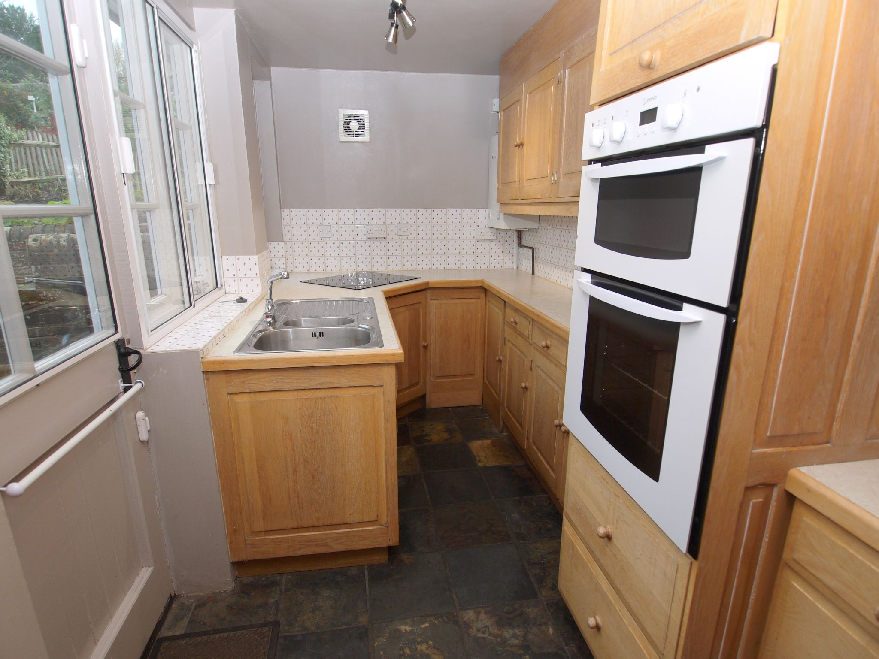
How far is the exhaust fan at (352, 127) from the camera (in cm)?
315.9
